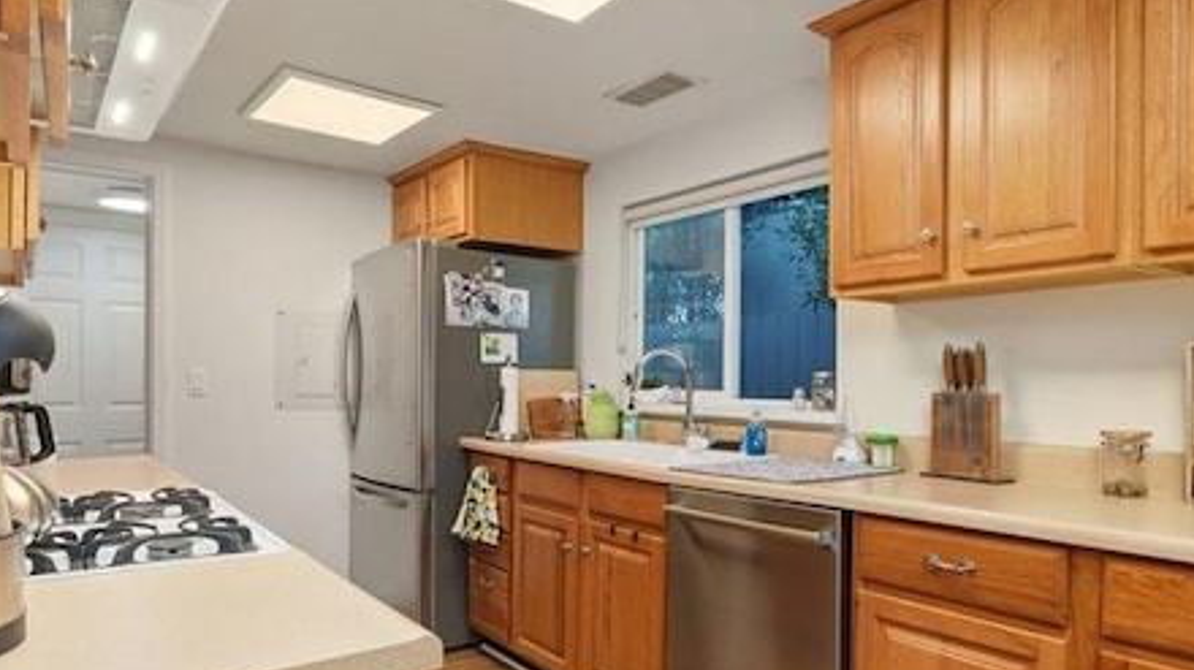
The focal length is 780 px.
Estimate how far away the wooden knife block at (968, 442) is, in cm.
205.3
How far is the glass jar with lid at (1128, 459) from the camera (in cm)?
181.0
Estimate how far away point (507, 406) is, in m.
3.438
